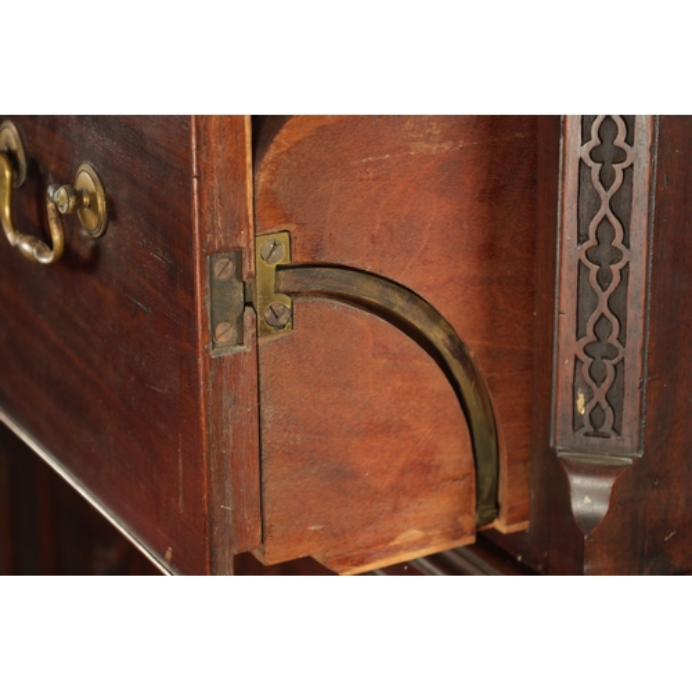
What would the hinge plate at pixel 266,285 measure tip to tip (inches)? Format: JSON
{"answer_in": 1.9}
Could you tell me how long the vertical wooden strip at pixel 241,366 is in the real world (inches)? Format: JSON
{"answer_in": 8.6}
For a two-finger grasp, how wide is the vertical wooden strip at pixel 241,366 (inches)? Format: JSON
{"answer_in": 1.0}
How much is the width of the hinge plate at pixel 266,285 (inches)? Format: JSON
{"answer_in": 0.7}
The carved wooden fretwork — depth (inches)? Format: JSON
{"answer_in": 41.5}
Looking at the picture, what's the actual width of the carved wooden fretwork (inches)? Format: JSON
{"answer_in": 1.7}
